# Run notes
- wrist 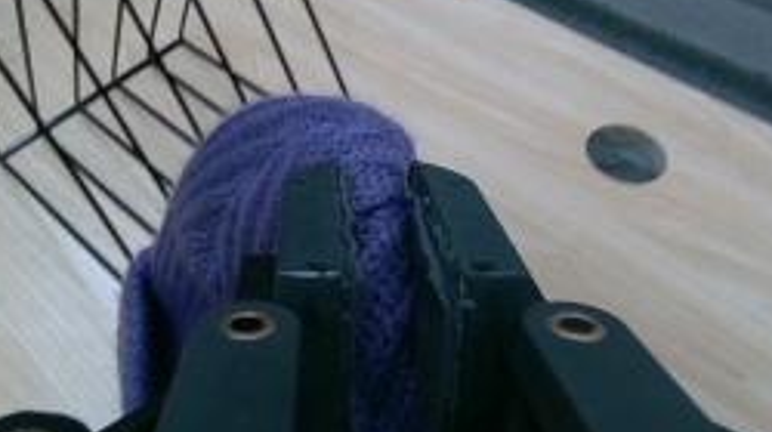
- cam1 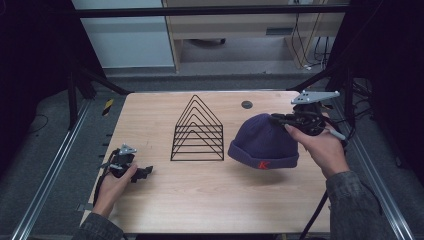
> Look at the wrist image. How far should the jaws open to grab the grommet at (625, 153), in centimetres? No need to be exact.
~5 cm
